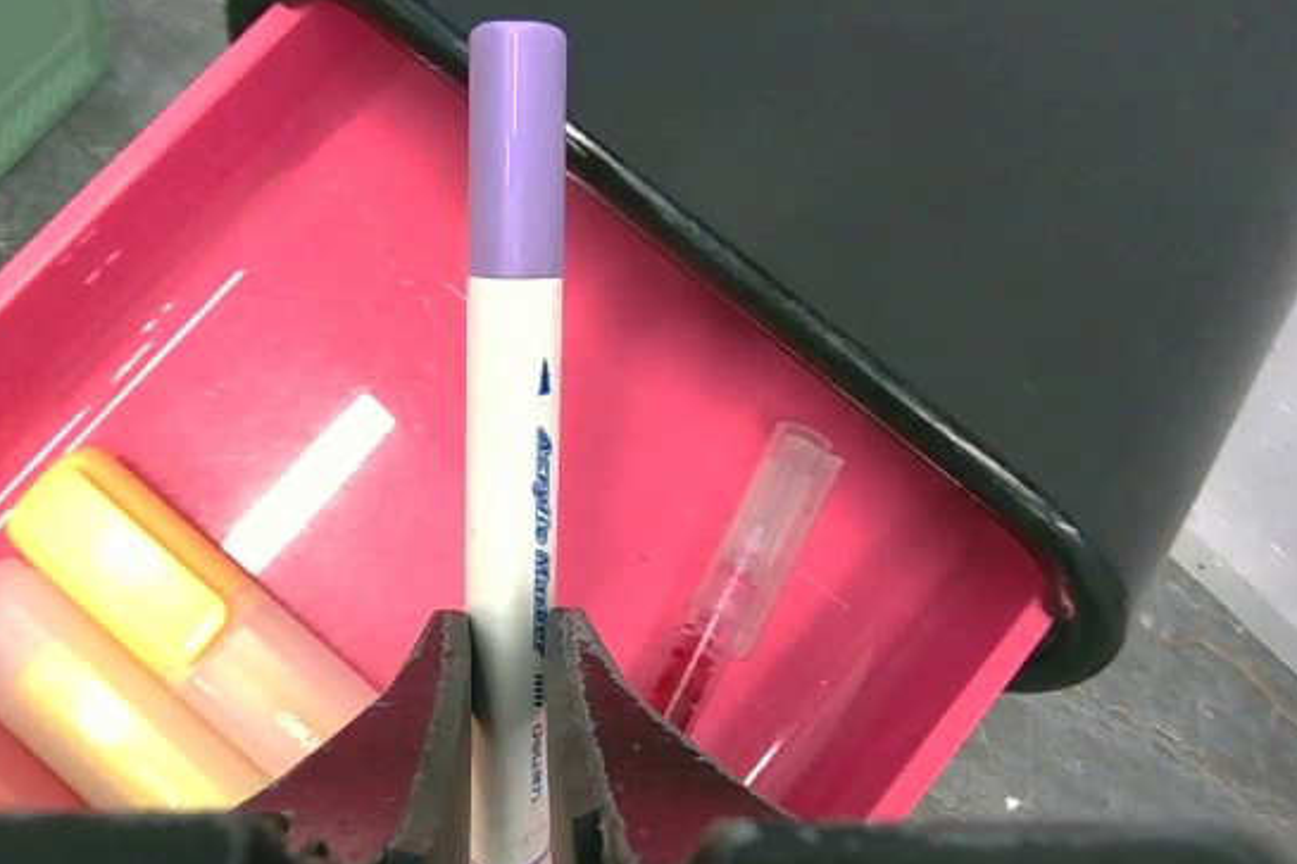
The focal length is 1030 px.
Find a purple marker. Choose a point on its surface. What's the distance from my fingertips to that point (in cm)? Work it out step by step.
Where the fingertips would meet: at (512, 629), depth ≈ 15.0 cm
Purple marker: at (517, 46), depth ≈ 12.3 cm
Forward = object depth - fingertip depth = 12.3 - 15.0 = -2.7 cm
Right of the fingertips ≈ 0.1 cm
Down from the fingertips ≈ -7.3 cm
Distance = √(forward² + right² + down²) = √((-2.7)² + 0.1² + (-7.3)²) = 7.8 cm
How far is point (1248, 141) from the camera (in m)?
0.194
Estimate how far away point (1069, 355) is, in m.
0.166
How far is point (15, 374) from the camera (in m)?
0.180
